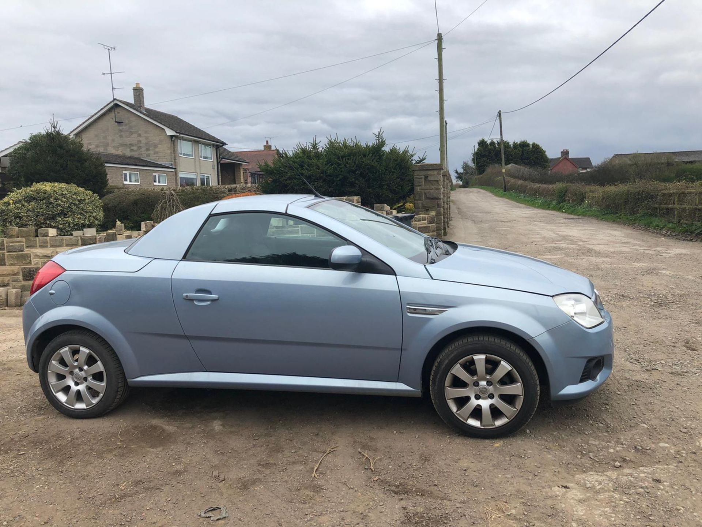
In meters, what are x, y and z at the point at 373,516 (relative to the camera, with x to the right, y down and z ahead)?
(0.11, 1.26, 2.77)

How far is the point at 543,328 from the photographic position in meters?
3.40

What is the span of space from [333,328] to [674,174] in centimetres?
3005

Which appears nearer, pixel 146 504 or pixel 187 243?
pixel 146 504

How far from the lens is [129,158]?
39.3 meters

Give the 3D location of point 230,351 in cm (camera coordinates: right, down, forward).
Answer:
(-81, 59, 372)

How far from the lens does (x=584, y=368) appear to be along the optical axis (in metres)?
3.49

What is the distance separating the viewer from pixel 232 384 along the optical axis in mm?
3752

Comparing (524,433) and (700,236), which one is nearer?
(524,433)

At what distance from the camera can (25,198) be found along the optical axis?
15297 millimetres

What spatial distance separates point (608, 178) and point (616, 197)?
38.6 ft

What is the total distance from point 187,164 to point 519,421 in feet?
139

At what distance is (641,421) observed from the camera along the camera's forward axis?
3.72 metres

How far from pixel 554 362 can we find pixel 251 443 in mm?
1982

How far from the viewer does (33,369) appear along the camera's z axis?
406cm

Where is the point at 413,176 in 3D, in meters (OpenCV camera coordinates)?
(1.63, -2.27, 14.54)

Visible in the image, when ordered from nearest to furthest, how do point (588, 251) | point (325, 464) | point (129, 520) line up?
point (129, 520) < point (325, 464) < point (588, 251)

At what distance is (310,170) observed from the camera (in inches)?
551

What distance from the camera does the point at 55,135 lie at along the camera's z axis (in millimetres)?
24750

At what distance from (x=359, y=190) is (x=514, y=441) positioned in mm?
11102

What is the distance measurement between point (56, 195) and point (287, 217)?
46.0ft

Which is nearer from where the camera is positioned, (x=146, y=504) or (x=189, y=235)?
(x=146, y=504)

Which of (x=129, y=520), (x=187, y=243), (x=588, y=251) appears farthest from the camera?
(x=588, y=251)
